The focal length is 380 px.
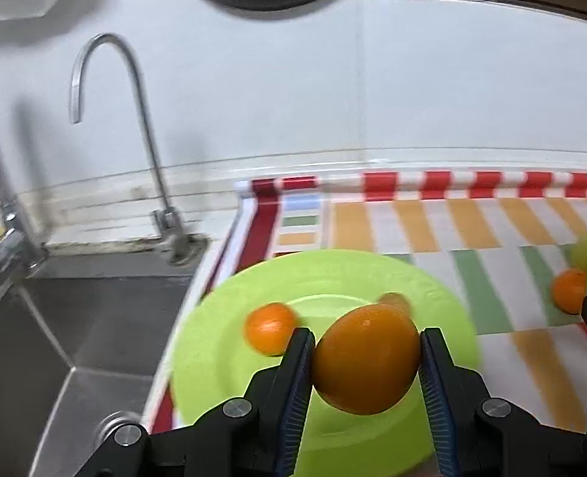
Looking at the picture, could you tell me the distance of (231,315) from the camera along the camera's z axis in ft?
0.981

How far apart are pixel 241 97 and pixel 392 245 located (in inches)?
9.61

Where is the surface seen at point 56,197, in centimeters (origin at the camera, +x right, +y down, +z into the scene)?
(-38.9, -6.6, 51.6)

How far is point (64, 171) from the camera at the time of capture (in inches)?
19.52

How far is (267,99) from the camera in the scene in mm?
419

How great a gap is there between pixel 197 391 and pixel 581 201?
1.675ft

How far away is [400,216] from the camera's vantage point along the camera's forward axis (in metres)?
0.417

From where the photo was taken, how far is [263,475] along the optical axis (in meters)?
0.068

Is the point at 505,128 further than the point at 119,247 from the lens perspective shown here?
No

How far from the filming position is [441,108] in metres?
0.400

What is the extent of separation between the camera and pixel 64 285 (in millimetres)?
426

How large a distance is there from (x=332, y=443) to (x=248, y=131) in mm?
358

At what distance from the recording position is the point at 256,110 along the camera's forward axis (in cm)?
42.8

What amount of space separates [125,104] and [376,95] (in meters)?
0.320

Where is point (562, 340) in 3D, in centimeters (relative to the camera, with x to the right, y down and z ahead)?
(21.0, 8.3, 23.4)

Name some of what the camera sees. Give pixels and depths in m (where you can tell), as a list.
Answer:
- steel sink (36, 329)
- orange fruit (363, 358): 0.102 m
- green plate (223, 351): 0.272 m

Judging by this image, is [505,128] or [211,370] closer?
[211,370]
